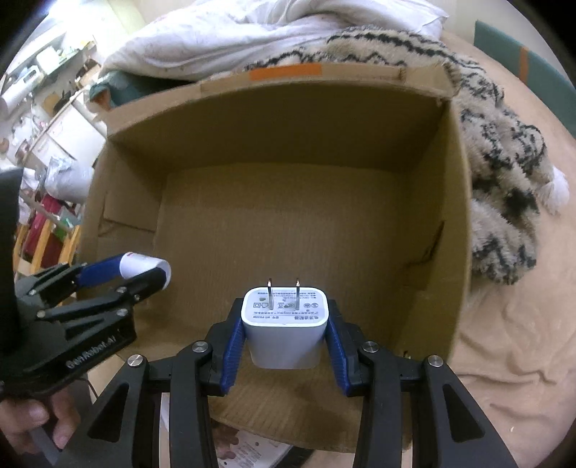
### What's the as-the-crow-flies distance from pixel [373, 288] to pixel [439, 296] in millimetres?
83

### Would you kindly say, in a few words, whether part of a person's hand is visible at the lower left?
Yes, fingers are visible.

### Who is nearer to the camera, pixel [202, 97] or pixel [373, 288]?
pixel [202, 97]

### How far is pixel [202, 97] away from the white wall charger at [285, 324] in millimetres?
143

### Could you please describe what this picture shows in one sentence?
A black and blue gripper holds a white plug-in charger over an open, empty-looking brown cardboard box, with a furry patterned blanket and pale bedding around it.

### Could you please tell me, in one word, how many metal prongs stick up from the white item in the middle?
Two

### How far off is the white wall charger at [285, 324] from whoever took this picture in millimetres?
96

